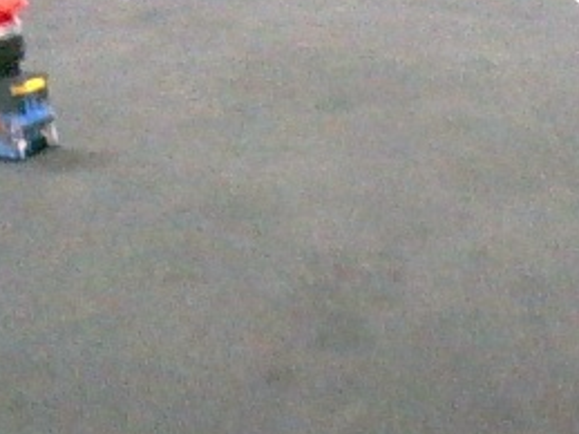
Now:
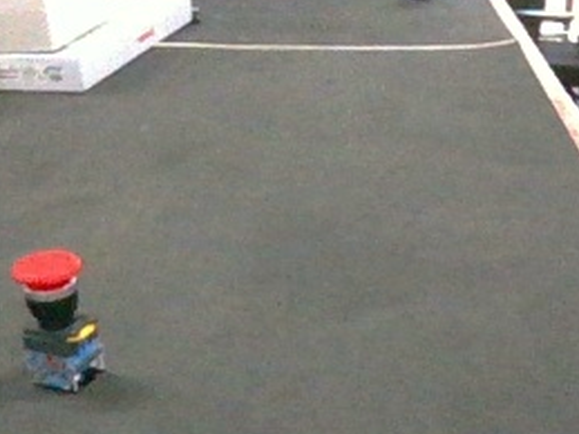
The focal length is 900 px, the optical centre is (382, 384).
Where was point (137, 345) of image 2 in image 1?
[98, 129]
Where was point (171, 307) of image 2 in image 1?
[139, 107]
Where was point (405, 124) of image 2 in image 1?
out of view
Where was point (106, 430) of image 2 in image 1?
[53, 185]
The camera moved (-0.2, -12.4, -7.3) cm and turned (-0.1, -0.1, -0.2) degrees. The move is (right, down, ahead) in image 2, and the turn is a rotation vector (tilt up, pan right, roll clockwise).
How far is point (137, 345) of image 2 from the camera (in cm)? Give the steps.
Match in image 1: (98, 129)
Lens distortion: small
Without the rotation = (98, 129) rotated by (0.1, 0.1, 0.2) degrees = (100, 126)
Shift in y = 126 - 345 = -219 px
Pixels from centre = 126 - 384 = -258 px
Depth = (focal length × move down - pixels from centre × move ahead) / shift = (900 × (-12.4) - (-258) × (-7.3)) / (-219) = (-11160 - 1883.4) / (-219) = -13043.4 / (-219) = 59.6 cm
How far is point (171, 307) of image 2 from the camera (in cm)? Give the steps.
Match in image 1: (139, 107)
Lens distortion: small
Without the rotation = (139, 107) rotated by (0.1, 0.1, 0.2) degrees = (142, 105)
Shift in y = 105 - 307 = -202 px
Pixels from centre = 105 - 384 = -279 px
Depth = (focal length × move down - pixels from centre × move ahead) / shift = (900 × (-12.4) - (-279) × (-7.3)) / (-202) = (-11160 - 2036.7) / (-202) = -13196.7 / (-202) = 65.3 cm
